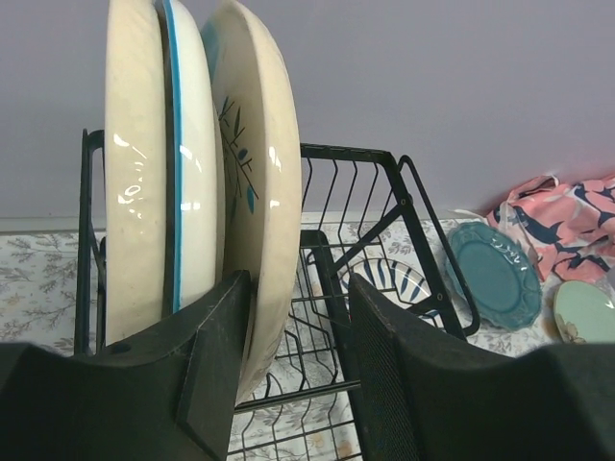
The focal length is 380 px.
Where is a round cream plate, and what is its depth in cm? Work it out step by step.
Pixel: (135, 162)
Edge pixels: (106, 171), (165, 171)
Span in the image = 165 - 106 = 59 px
True span ≈ 1.6 cm
Depth = focal length * true span / span in the image = 380 * 1.6 / 59 = 10.3 cm
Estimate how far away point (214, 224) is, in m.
0.12
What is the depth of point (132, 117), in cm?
10.9
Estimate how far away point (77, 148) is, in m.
0.40
